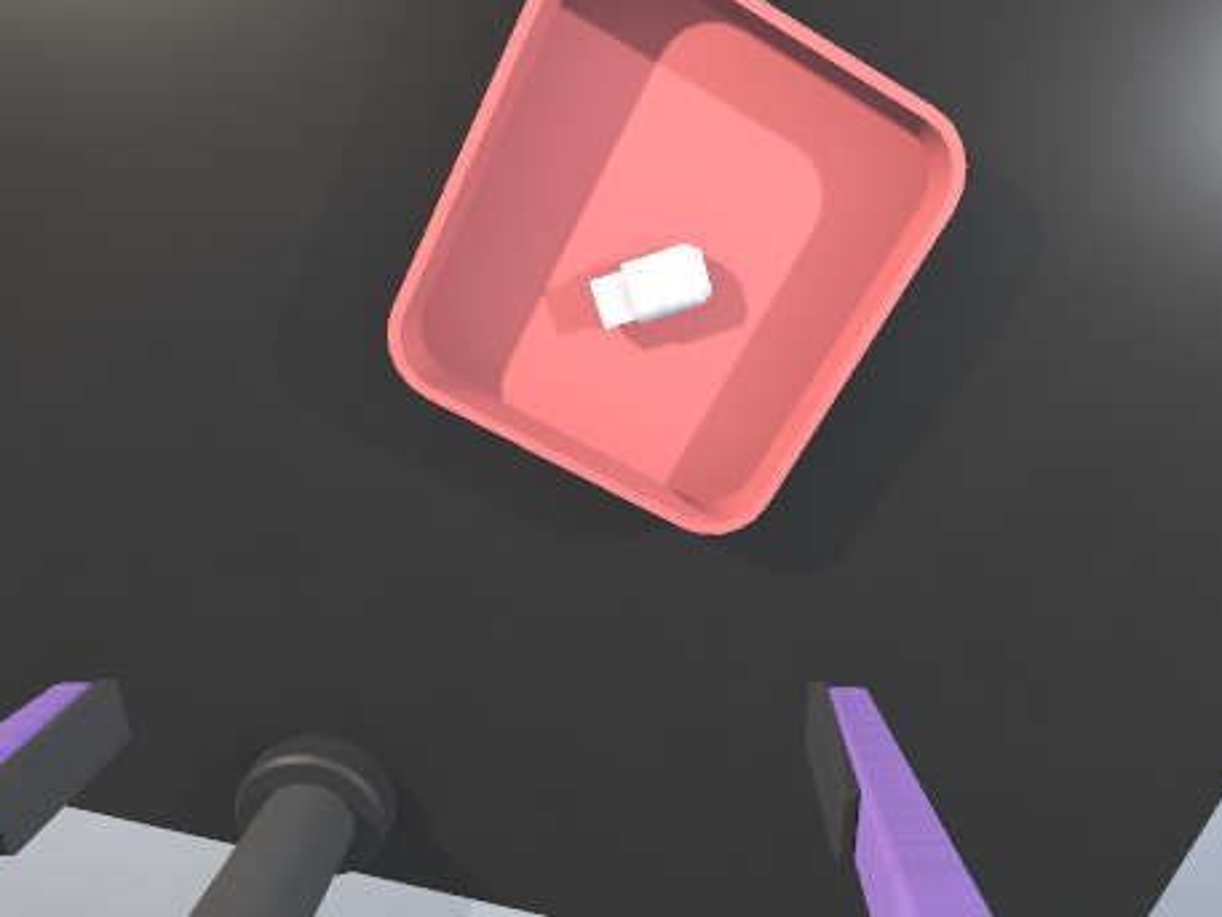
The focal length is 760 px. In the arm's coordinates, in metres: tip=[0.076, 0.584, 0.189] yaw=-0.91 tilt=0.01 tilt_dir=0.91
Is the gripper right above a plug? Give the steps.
Plug: at (653, 287)
Spot straight below the gripper: (613, 344)
Error right in the picture ≈ 0.020 m
Error up in the picture ≈ 0.030 m
Picture right, in the arm's axes = (cos(yaw), sin(yaw)) = (cos(-0.91), sin(-0.91)) = (0.614, -0.790)
Picture up, in the arm's axes = (-sin(yaw), cos(yaw)) = (0.790, 0.614)
Move = error right * picture right + error up * picture up = 0.020 * (0.614, -0.790) + 0.030 * (0.790, 0.614) = (0.036, 0.003) m
Goal = tip + move = (0.076, 0.584) + (0.036, 0.003) = (0.112, 0.587) m
Length of the move = sqrt(0.036^2 + 0.003^2) = 0.036 m
Lined up (within 0.02 m)? 0.036 >= 0.02, so no
